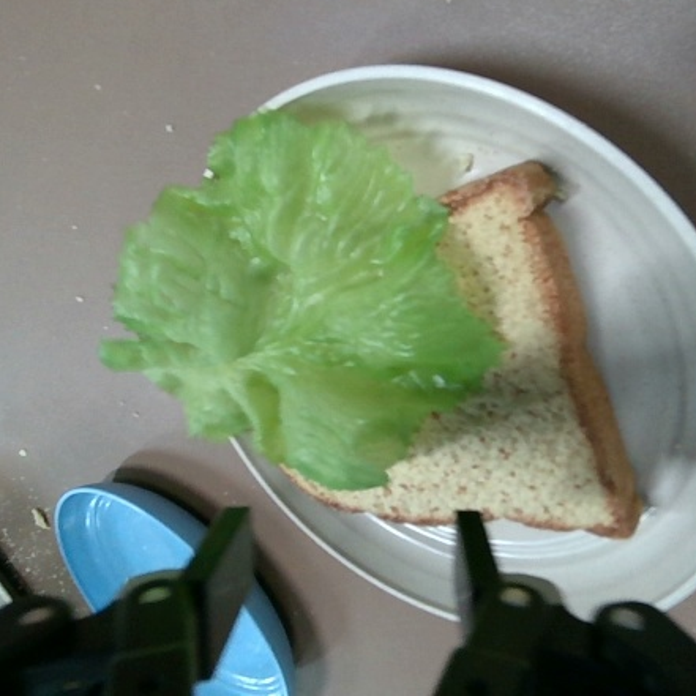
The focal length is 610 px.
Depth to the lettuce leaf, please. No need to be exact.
173 millimetres

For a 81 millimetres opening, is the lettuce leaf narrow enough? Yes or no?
no

